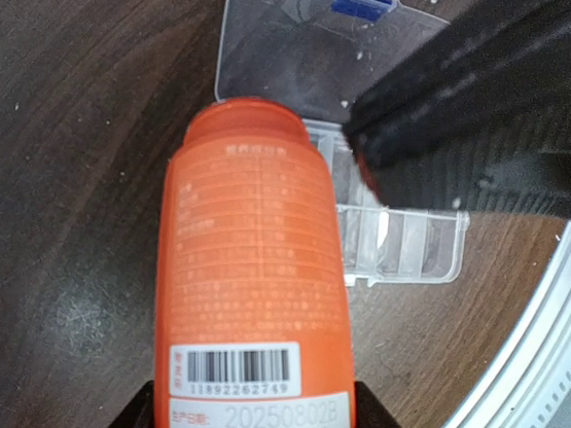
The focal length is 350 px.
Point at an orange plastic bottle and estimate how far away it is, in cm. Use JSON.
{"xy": [254, 368], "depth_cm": 6.3}
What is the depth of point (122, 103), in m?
0.15
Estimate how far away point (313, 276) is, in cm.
7.4
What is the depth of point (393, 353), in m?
0.17
